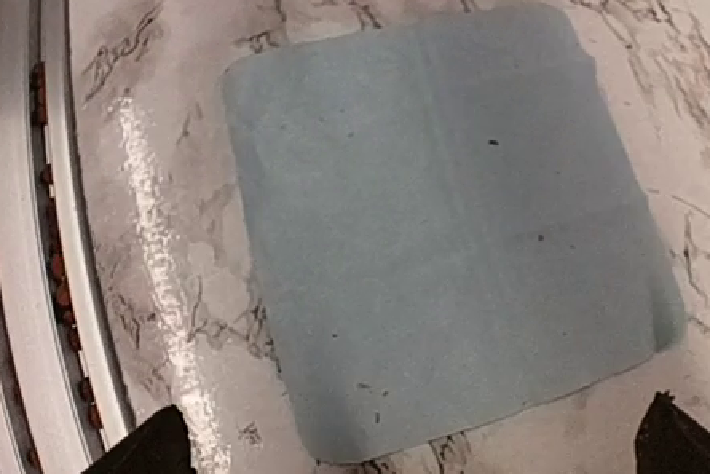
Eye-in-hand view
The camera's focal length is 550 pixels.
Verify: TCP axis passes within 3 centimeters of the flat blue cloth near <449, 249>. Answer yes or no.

Yes.

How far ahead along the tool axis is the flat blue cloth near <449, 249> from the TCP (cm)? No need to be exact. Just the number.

8

